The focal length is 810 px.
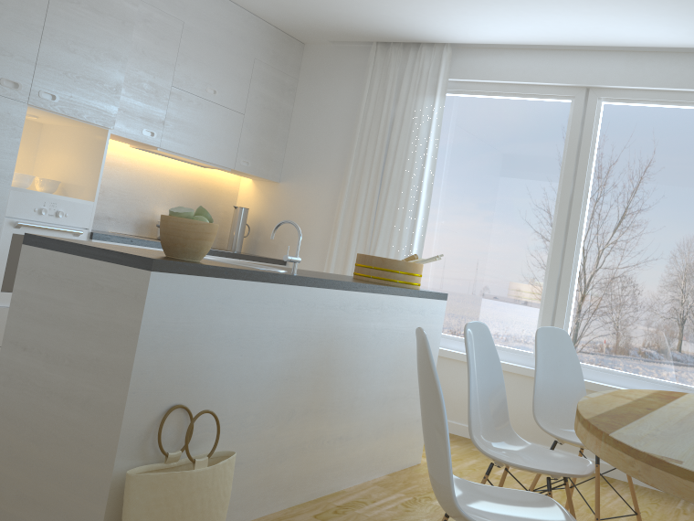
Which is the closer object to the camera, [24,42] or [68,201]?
[24,42]

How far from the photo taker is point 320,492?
3.64m

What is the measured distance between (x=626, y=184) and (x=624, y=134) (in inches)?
13.1

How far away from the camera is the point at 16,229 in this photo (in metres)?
4.21

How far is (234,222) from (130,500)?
13.3 feet

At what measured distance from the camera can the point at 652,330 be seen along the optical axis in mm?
5106

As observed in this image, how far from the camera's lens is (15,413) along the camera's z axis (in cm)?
274

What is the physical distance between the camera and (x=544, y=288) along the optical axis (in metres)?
5.44

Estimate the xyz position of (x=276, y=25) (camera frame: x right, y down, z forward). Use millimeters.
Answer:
(-541, -1791, 6045)

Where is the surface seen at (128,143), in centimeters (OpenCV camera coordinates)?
(-146, -78, 536)

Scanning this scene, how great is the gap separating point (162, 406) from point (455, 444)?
299 cm

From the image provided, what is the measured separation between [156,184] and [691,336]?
374 centimetres

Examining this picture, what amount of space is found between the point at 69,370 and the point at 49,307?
0.23 meters

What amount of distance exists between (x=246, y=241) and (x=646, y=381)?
321 centimetres

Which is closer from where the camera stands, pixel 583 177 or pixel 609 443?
pixel 609 443

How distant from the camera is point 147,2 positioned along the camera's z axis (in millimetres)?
4946

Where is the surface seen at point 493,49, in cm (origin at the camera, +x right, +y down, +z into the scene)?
(105, -150, 566)

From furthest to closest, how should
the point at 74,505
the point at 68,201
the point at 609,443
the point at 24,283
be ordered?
the point at 68,201 > the point at 24,283 > the point at 74,505 > the point at 609,443

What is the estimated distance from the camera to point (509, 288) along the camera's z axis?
557 centimetres

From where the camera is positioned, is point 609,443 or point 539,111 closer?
point 609,443

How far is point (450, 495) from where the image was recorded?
6.56 ft

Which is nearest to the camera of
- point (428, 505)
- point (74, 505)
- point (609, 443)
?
point (609, 443)

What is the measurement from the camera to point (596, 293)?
5.29 meters
